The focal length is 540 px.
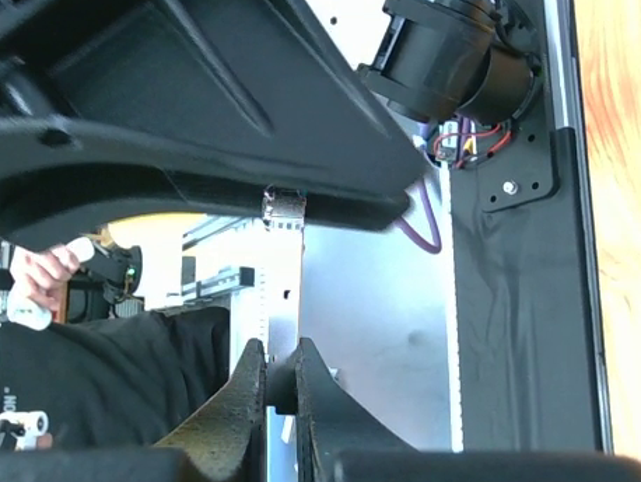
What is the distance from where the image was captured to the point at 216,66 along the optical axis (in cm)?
11.9

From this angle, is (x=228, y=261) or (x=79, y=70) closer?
(x=79, y=70)

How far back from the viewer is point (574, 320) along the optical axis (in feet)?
1.327

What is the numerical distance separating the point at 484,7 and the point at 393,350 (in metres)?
0.323

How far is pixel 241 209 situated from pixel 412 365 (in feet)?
1.361

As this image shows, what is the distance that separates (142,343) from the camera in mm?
1002

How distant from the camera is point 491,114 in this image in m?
0.449

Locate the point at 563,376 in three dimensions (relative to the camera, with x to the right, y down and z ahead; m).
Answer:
(0.180, 0.101, 0.405)

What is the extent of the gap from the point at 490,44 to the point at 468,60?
0.033m

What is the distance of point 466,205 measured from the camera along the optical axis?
0.504m

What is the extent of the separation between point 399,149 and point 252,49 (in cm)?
4.0

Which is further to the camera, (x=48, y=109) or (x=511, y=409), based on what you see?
(x=511, y=409)

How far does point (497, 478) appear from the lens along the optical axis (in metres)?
0.033

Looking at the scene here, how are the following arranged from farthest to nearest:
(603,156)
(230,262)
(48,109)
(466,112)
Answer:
(230,262) → (466,112) → (603,156) → (48,109)

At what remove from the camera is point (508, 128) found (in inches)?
18.45

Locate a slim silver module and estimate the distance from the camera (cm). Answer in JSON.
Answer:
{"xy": [284, 272], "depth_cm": 13.1}

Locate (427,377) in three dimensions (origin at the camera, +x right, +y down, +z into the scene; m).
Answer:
(0.101, 0.130, 0.514)

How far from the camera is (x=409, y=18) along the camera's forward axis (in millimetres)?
381
